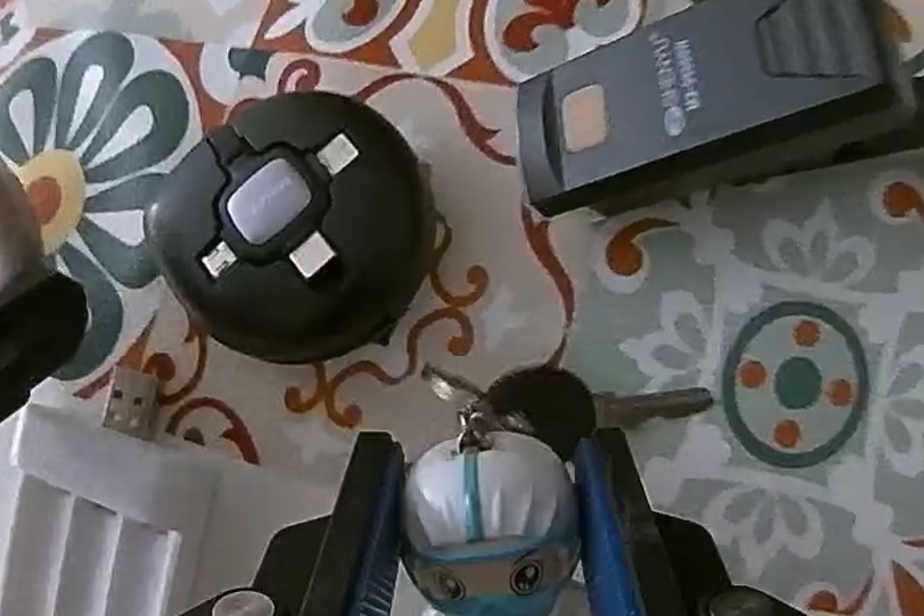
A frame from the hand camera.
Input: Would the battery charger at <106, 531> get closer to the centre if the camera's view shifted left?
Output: yes
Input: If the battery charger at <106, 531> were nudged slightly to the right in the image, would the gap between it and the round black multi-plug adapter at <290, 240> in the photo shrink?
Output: yes
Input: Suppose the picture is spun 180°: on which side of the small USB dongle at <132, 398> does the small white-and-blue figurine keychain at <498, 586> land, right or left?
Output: left
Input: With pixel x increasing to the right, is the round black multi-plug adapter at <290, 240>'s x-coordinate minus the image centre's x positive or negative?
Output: negative
